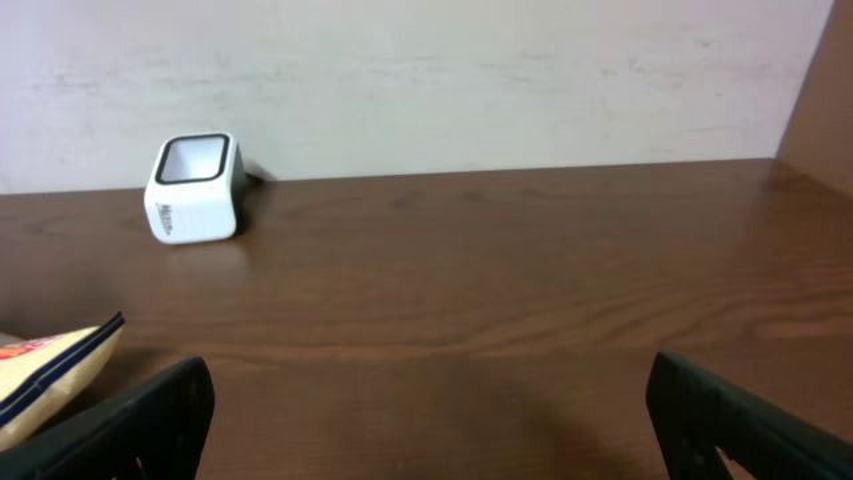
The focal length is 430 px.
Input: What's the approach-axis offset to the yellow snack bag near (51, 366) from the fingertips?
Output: about 12.3 cm
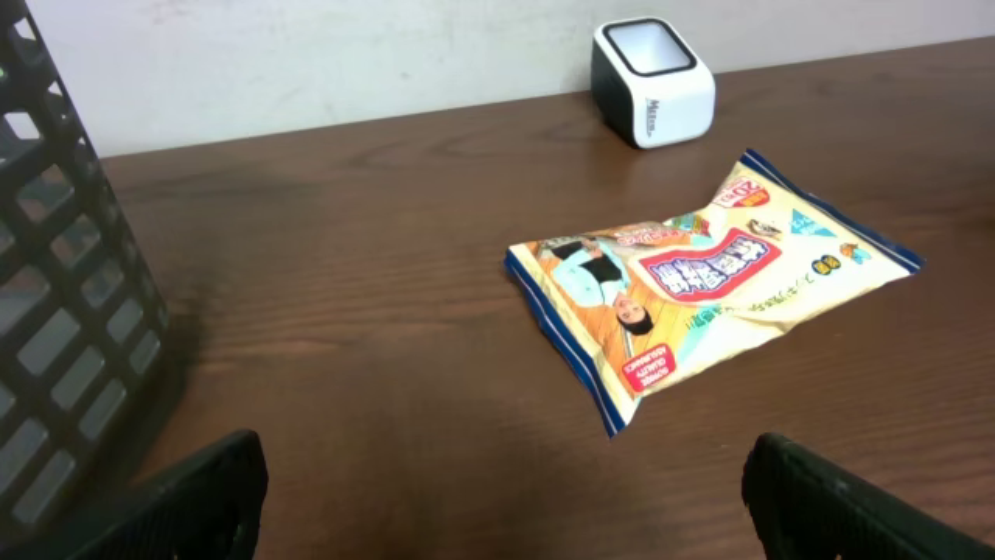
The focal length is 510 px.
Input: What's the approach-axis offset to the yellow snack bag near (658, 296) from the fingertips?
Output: about 19.1 cm
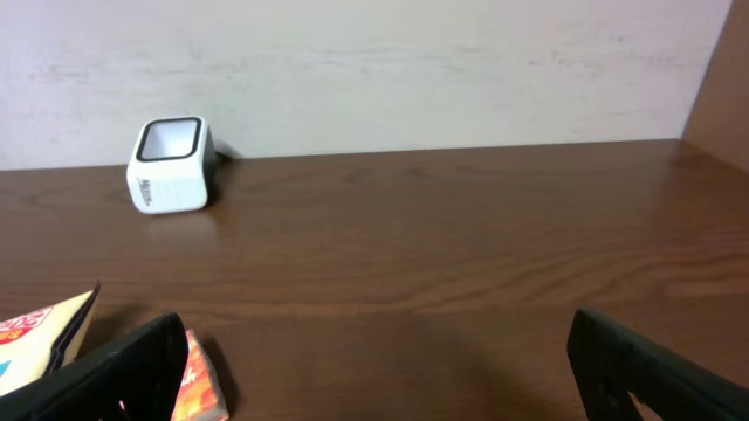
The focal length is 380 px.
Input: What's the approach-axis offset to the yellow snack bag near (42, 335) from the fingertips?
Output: about 12.2 cm
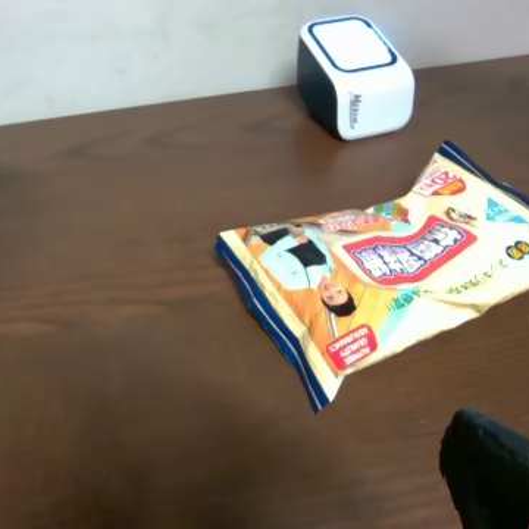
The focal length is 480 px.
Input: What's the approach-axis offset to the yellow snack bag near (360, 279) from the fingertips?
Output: about 19.1 cm
